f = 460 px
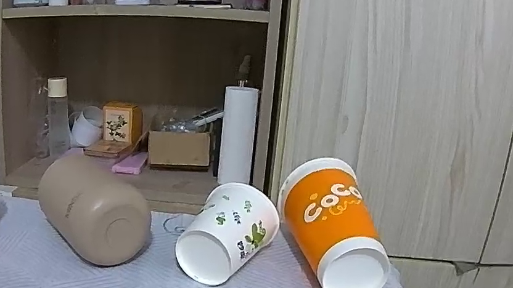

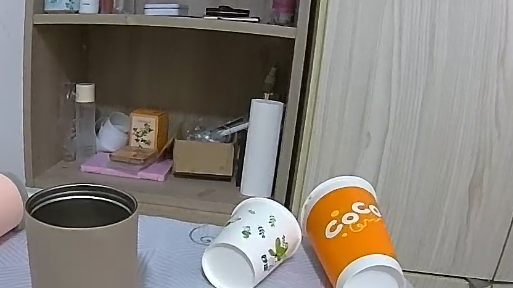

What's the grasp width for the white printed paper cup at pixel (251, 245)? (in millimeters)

It measures about 60 mm.

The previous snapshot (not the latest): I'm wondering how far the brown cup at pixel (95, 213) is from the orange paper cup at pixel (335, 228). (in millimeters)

Approximately 199 mm.

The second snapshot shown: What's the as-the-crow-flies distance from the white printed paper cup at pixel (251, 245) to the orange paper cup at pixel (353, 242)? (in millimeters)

That's roughly 92 mm.

